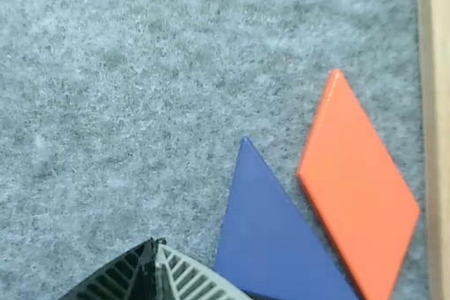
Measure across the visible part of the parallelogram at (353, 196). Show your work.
True size: about 2.6 cm
Edge pixels: (318, 216), (399, 171)
Size in the image = sqrt((399 - 318)^2 + (216 - 171)^2) = 93 px
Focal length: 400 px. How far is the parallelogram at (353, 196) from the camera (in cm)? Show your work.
Depth = focal length * true size / size in the image = 400 * 2.6 / 93 = 11.2 cm
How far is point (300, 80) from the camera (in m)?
0.127
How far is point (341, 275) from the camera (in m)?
0.114
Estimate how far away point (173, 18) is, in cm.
13.5
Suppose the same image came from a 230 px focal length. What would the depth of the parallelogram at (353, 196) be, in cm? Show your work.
Depth = focal length * true size / size in the image = 230 * 2.6 / 93 = 6.4 cm
